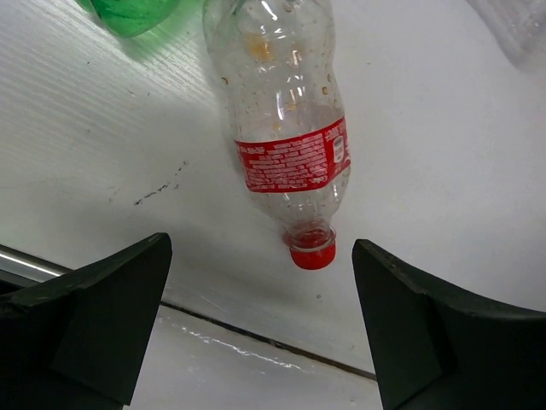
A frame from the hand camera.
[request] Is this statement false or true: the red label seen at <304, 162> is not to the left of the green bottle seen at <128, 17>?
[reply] True
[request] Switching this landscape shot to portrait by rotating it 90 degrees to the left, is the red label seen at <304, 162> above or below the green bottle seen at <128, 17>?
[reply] Above
